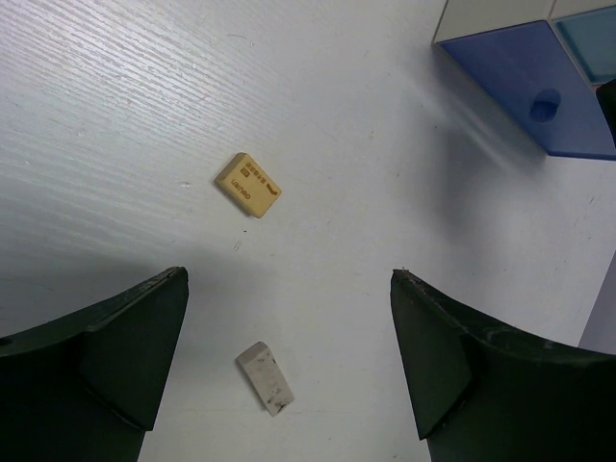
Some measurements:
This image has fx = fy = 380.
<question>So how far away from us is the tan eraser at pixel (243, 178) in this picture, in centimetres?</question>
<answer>21.0 cm</answer>
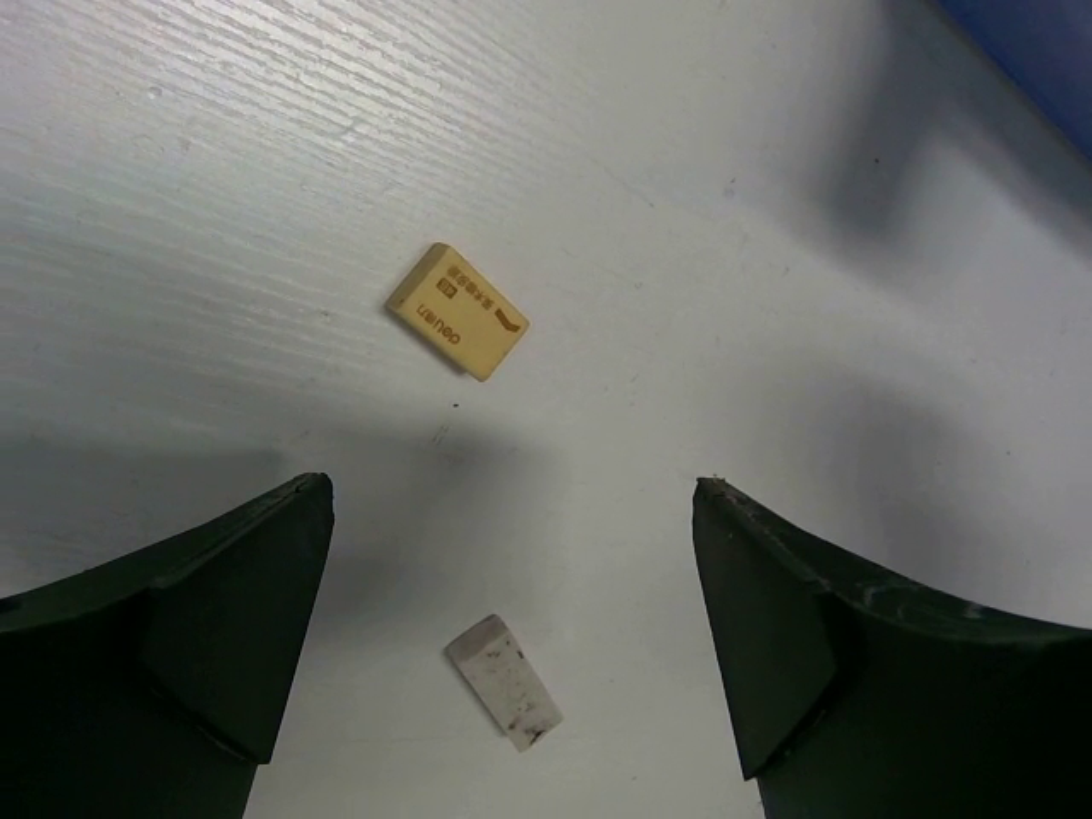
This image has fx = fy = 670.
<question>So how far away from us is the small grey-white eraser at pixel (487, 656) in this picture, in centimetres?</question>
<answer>22.2 cm</answer>
